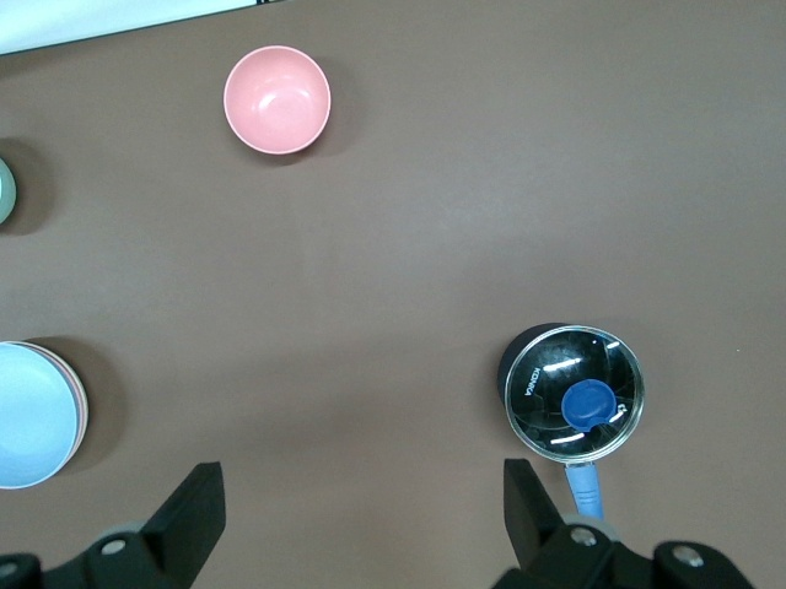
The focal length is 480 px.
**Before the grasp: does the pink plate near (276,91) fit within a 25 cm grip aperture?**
yes

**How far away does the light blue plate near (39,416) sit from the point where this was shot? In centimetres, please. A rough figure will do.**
65 cm

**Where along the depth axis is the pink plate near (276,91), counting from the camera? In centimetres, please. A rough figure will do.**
64 cm

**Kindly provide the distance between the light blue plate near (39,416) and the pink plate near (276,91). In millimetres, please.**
557 mm

